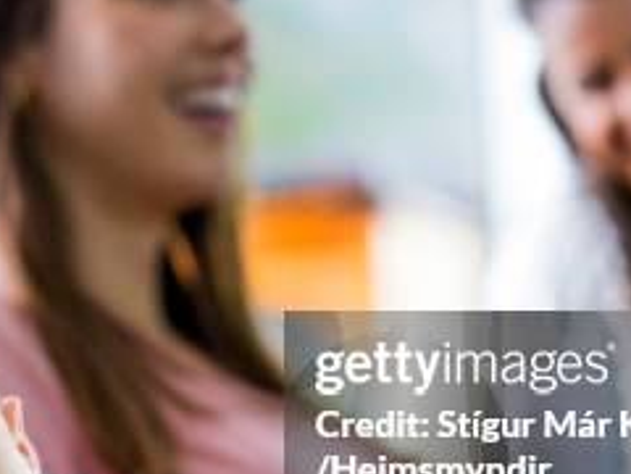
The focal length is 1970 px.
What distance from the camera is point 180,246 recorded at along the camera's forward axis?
125 centimetres

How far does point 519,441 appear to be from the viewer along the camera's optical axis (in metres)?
0.73

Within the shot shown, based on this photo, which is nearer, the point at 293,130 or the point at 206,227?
the point at 206,227

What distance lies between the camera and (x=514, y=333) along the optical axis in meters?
0.79

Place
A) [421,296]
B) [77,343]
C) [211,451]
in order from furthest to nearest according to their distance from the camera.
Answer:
1. [421,296]
2. [77,343]
3. [211,451]

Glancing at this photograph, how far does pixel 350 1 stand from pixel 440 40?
17 centimetres

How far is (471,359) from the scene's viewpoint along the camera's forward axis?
2.51 ft

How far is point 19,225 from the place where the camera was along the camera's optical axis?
47.5 inches

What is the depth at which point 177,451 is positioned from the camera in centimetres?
93

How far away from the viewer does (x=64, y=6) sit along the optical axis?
50.1 inches

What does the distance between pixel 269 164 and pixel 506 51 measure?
1.42ft

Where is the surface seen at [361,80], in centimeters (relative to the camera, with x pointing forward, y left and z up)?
(338, -8, 27)

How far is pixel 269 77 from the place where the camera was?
11.0 ft

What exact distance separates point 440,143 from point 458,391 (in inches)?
102

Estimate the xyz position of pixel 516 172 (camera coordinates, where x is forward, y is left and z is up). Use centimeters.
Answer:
(329, -33, 11)

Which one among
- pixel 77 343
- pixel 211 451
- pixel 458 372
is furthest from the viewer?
pixel 77 343

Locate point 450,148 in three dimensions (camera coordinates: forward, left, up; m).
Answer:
(3.32, -0.22, 0.15)

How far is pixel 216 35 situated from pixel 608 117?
0.28 m

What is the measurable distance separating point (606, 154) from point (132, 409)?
0.48 metres

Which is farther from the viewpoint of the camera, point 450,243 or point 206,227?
point 450,243

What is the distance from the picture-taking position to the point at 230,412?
3.37 feet

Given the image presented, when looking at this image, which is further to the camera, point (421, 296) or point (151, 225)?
point (421, 296)

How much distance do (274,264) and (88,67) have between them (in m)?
1.61
